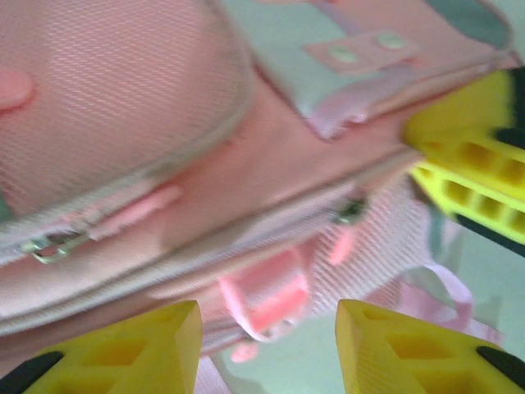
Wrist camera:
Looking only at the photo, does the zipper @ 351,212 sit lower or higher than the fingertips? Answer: Higher
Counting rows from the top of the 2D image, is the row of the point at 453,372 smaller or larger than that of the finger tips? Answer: Larger
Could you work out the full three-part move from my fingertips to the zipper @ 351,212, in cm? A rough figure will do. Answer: Right: 3 cm, up: 1 cm, forward: 3 cm
